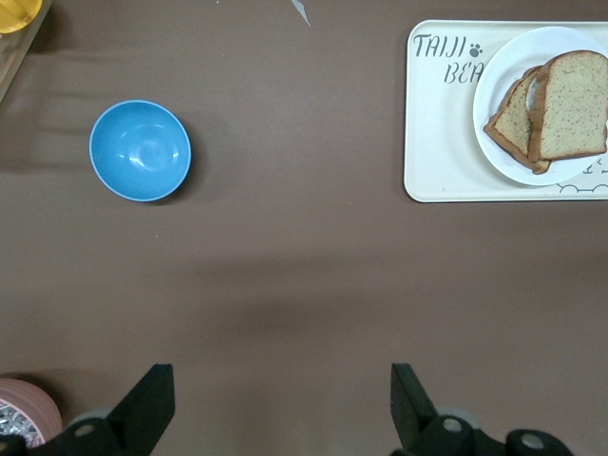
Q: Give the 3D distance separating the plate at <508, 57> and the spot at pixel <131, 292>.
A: That's roughly 67.7 cm.
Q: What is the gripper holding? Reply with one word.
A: Nothing
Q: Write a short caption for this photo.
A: Bread and a blue bowl on a table
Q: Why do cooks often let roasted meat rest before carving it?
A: Resting helps the meat hold on to its juices when it is cut.
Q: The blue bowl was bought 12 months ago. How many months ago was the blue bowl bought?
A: The blue bowl was bought 12 months ago.
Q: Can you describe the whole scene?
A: A brown tabletop is seen from above, with an empty blue bowl at the upper left and a white tray at the upper right holding a plate of sliced bread. Part of a yellow object shows in the top left corner, and a pink container with shiny contents sits at the lower left. Two black gripper fingers reach in from the bottom edge.
